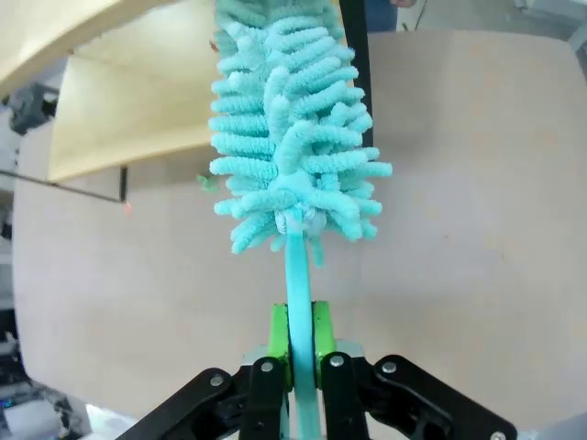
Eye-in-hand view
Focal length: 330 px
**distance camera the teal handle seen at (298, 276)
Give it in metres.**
0.127 metres

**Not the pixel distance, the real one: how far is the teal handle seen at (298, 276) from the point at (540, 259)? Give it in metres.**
0.359 metres

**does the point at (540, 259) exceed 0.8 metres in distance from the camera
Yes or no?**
no

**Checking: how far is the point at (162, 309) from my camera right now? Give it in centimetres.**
52.0 centimetres

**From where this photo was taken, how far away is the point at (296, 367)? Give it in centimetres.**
11.7 centimetres

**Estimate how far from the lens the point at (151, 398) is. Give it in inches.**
20.2 inches

